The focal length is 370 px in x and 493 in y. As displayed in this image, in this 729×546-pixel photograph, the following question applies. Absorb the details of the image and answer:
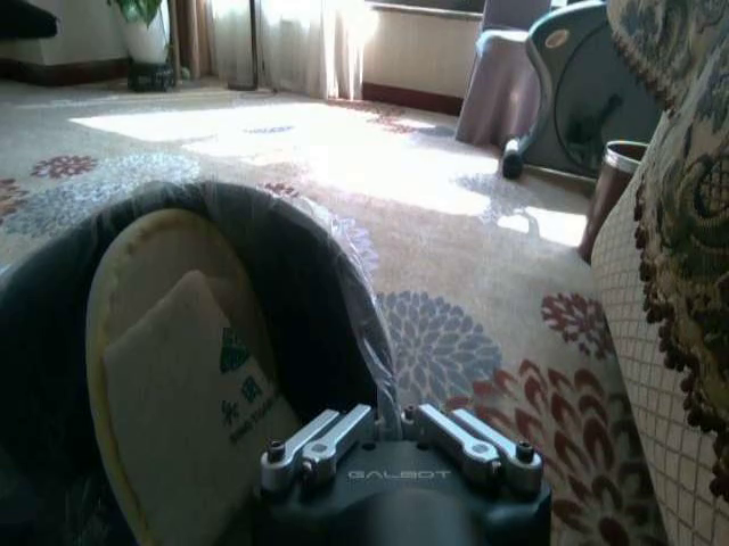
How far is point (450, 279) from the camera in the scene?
1.001 m

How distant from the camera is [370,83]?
2688 mm

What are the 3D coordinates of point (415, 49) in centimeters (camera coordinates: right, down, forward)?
(32.2, -118.3, 252.0)

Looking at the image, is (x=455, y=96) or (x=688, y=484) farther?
(x=455, y=96)

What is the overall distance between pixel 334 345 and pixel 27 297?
152 mm

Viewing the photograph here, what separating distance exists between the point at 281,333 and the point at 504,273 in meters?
0.929

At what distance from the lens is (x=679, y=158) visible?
24.5cm

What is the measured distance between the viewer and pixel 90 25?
2.507 meters

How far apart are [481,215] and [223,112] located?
163.8 centimetres

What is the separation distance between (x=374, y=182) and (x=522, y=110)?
948 mm

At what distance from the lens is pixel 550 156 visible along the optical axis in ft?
5.515

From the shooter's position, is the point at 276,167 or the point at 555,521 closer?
the point at 555,521

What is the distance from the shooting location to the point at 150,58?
2.401 m

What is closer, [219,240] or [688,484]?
[219,240]

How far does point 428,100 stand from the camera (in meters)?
2.574

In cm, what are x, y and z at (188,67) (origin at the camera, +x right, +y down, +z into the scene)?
(-137.5, -122.7, 282.8)

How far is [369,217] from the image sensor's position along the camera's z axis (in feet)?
4.092

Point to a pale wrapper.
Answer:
(188, 388)
